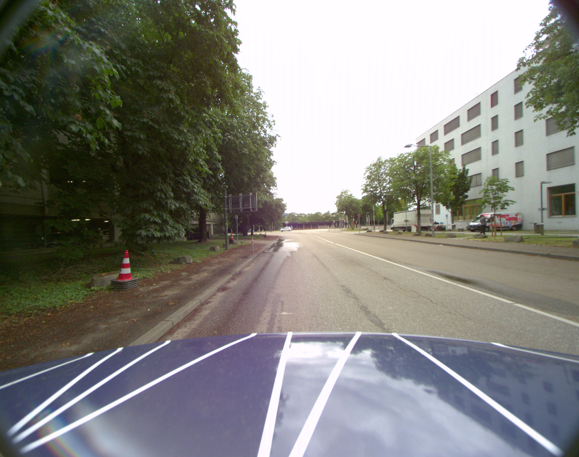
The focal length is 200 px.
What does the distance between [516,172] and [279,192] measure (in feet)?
104

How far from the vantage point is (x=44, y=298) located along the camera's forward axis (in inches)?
180

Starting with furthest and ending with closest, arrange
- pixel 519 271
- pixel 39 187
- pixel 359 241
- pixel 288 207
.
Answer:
pixel 288 207, pixel 359 241, pixel 519 271, pixel 39 187

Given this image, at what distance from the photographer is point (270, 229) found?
68.2 metres

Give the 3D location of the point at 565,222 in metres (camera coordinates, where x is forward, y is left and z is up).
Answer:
(21.82, -29.46, 0.88)

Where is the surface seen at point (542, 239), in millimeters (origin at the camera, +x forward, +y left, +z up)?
(12851, -15914, -570)

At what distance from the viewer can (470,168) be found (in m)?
32.8

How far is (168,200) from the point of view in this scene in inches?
281

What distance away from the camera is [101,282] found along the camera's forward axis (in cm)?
503

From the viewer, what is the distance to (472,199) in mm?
32892

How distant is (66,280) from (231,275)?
14.7ft

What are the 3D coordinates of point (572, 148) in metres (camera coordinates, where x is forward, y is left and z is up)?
(21.16, -29.35, 8.59)

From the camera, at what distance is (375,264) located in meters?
8.74

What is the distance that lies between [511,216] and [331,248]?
88.7 feet

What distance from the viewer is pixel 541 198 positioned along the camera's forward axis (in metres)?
23.8

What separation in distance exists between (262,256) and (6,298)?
9317 mm

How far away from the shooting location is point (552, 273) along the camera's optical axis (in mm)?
6260

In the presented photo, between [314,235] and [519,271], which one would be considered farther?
[314,235]

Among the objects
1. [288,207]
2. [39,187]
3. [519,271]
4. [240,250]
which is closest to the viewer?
[39,187]

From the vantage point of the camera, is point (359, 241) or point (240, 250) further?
point (359, 241)

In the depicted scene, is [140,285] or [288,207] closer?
[140,285]

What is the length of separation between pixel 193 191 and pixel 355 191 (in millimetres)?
50624

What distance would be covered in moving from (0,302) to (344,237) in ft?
88.1
